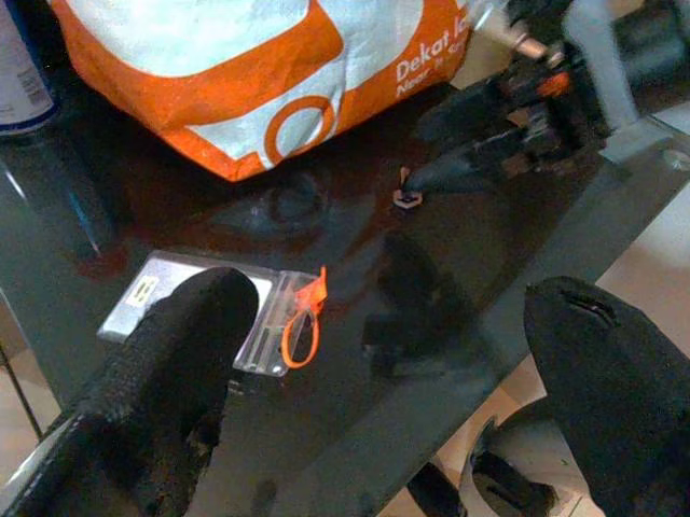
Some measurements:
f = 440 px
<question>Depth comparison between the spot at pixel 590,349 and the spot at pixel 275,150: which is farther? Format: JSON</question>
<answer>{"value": "spot at pixel 275,150"}</answer>
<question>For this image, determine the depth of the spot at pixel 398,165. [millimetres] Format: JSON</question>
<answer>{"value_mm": 317}</answer>
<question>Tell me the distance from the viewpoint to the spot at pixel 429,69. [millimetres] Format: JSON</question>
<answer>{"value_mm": 356}</answer>
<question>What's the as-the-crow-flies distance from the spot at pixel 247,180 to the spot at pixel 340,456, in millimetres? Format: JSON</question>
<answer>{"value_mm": 183}</answer>
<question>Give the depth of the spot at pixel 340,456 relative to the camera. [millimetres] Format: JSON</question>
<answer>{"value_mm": 200}</answer>
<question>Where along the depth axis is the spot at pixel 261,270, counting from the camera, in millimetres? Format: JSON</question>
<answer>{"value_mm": 245}</answer>
